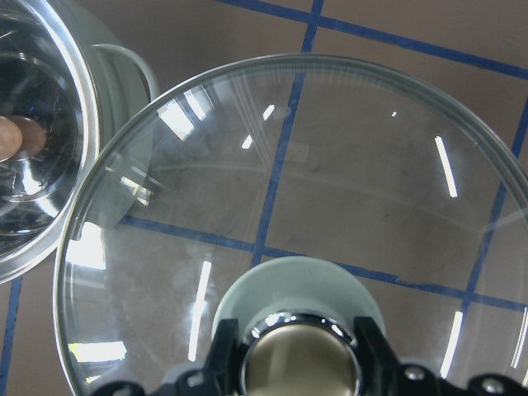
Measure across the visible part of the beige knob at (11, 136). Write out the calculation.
Real span ≈ 3.1 cm
Endpoints: (11, 121), (11, 157)
Apparent span = 157 - 121 = 36 px
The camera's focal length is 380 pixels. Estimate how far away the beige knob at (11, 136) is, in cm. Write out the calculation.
Distance = focal length × real span / apparent span = 380 × 3.1 / 36 = 32.7 cm
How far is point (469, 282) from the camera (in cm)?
39.8
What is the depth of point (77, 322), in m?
0.204
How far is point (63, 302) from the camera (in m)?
0.199
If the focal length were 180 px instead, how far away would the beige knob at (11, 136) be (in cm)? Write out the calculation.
Distance = focal length × real span / apparent span = 180 × 3.1 / 36 = 15.5 cm
